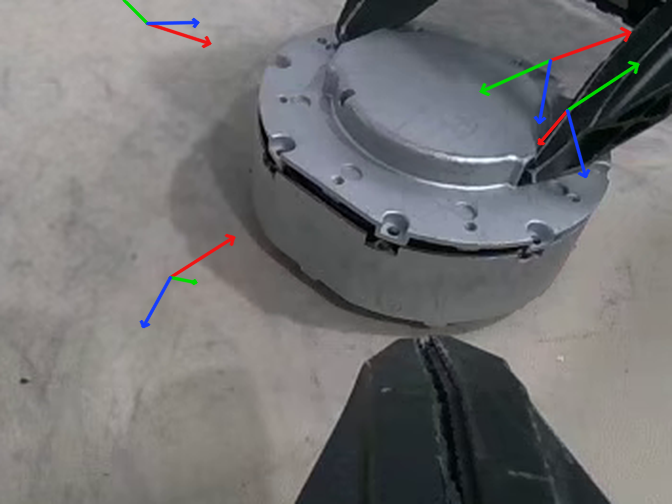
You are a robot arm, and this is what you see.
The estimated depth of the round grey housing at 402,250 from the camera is 6.7 in.
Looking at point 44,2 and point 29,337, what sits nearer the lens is point 29,337.
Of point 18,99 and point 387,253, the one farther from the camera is point 18,99.
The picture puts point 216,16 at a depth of 11.1 in.
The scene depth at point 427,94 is 7.7 in.
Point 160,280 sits 7.6 in from the camera.
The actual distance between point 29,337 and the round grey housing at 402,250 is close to 3.5 in.
